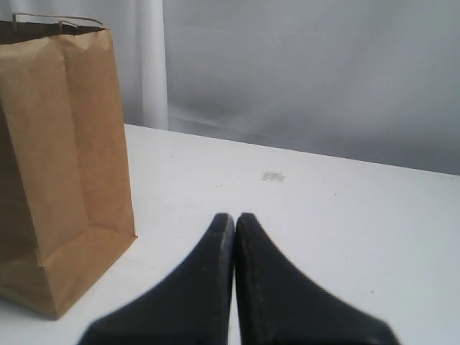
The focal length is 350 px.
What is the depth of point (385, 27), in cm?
69.1
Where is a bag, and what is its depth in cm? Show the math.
Position in the image: (67, 218)
Endpoints: (67, 21), (67, 309)
Apparent size = 309 - 21 = 288 px
Actual size ≈ 30.6 cm
Depth = focal length * actual size / apparent size = 350 * 30.6 / 288 = 37.2 cm
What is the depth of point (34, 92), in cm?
29.2
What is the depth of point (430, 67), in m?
0.687
